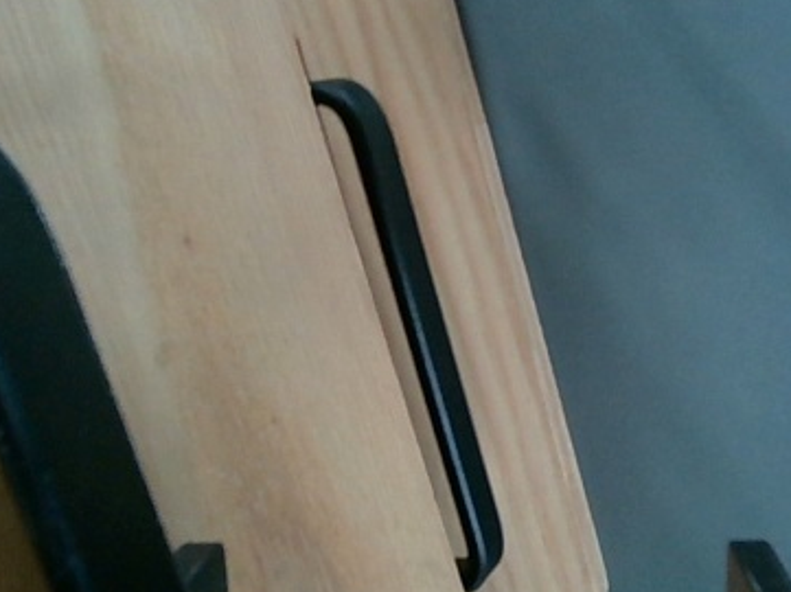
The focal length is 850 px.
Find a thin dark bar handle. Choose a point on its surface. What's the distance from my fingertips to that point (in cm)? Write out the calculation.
Where the fingertips would meet: pixel (469, 556), depth ≈ 15.5 cm
Thin dark bar handle: pixel (349, 99), depth ≈ 24.4 cm
Forward = object depth − fingertip depth = 24.4 − 15.5 = 8.9 cm
Right of the fingertips ≈ -4.0 cm
Down from the fingertips ≈ -10.2 cm
Distance = √(forward² + right² + down²) = √(8.9² + (-4.0)² + (-10.2)²) = 14.1 cm
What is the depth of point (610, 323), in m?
0.370
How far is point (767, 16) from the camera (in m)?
0.306
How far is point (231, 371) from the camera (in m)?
0.164
